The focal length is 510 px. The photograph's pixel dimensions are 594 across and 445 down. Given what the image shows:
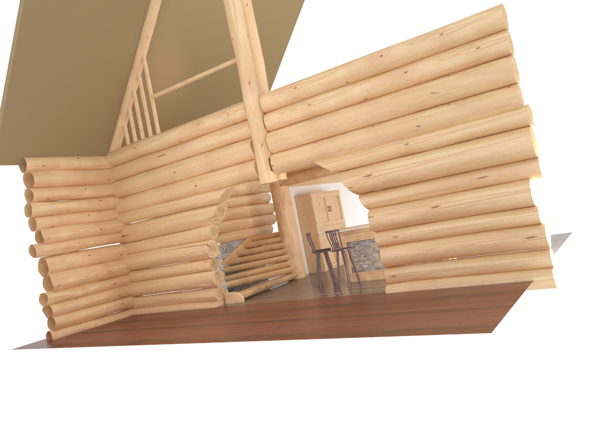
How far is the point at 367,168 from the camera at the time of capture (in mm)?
9815

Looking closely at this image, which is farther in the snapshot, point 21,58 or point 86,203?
point 86,203

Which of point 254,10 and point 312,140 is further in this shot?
point 254,10

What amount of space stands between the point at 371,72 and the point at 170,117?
7.54m

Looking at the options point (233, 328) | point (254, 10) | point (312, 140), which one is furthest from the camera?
point (254, 10)

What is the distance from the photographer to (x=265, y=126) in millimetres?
11068

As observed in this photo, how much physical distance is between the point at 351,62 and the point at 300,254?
22.1 feet

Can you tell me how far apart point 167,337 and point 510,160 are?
6.81 metres

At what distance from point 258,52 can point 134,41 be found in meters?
3.62

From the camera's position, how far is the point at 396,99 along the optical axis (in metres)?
9.32

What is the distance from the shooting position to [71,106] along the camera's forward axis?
12.5m

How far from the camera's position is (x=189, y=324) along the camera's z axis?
10.5 metres

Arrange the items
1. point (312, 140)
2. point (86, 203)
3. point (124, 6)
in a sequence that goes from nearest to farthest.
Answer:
1. point (312, 140)
2. point (124, 6)
3. point (86, 203)

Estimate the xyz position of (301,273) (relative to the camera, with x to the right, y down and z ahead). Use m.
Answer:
(0.13, 1.50, 15.04)

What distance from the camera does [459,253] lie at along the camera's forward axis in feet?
29.5

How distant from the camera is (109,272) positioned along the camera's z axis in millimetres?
13506

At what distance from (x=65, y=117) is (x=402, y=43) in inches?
323

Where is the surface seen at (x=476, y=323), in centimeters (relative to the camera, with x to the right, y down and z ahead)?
(223, 126, 640)

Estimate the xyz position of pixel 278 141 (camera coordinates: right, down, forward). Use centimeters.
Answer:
(-39, -172, 1084)

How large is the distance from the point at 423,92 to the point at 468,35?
3.81 ft

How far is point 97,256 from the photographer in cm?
1339

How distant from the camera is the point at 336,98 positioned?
10067 millimetres

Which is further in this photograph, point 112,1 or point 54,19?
point 112,1
